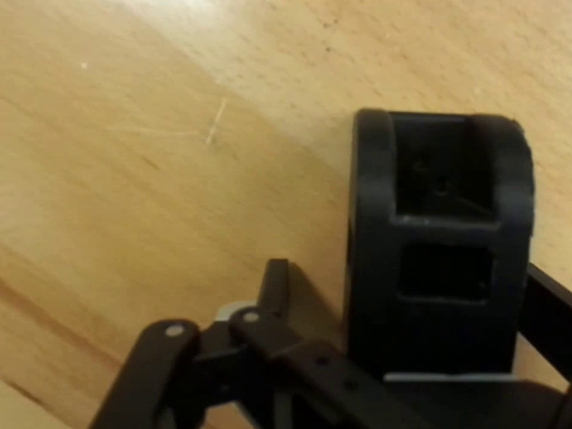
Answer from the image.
From the look of it, the spot at pixel column 101, row 309 is 17.5 centimetres from the camera.
As the crow flies, the counter @ column 109, row 147 to the spot at pixel column 101, row 309 is 6.2 centimetres.
Looking through the camera, the spot at pixel column 165, row 283 is about 17.0 centimetres away.
The z-distance from the camera to the counter @ column 109, row 147 is 16.3 centimetres.
From the viewpoint of this photo, the spot at pixel column 528, row 75 is 14.3 centimetres away.
The spot at pixel column 552, row 201 lies at a distance from the spot at pixel column 330, row 313 of about 8.9 centimetres.
From where the picture was taken, the spot at pixel column 219, row 261 is about 16.6 centimetres away.
From the look of it, the spot at pixel column 552, row 201 is 14.9 centimetres from the camera.
